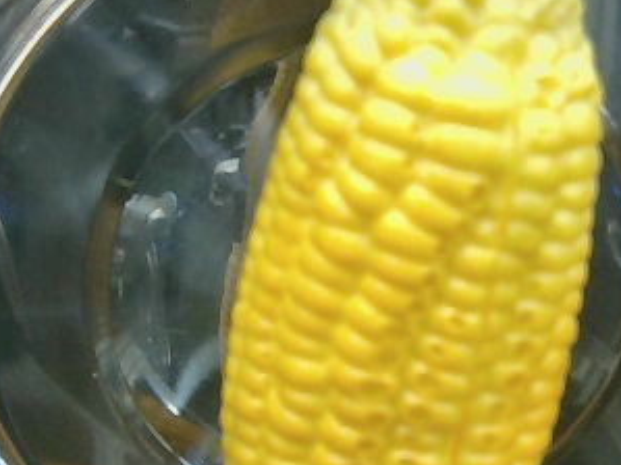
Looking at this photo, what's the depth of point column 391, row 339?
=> 111 millimetres
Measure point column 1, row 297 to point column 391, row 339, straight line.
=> 129 millimetres
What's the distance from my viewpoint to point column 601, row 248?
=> 230 millimetres
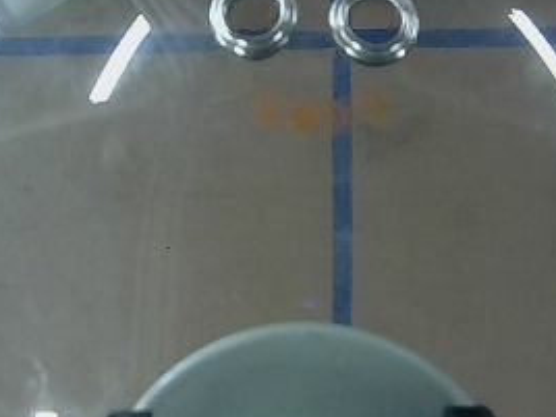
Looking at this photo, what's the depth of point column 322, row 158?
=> 478 millimetres
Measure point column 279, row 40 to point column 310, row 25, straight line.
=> 33 millimetres
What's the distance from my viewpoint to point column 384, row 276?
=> 491 millimetres
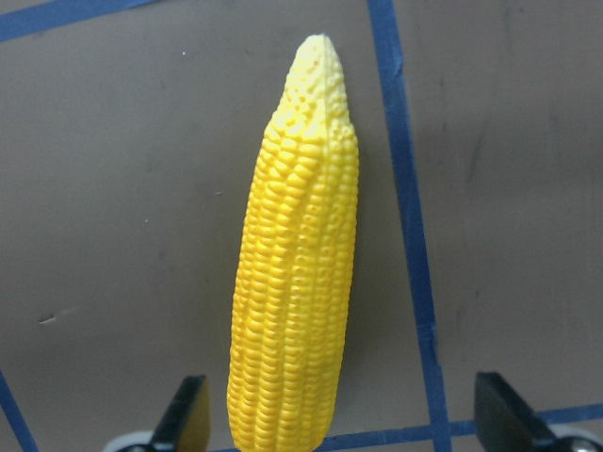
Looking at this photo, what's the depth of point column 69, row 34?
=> 188 millimetres
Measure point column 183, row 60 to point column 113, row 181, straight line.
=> 65 millimetres
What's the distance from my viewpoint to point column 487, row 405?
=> 135 millimetres
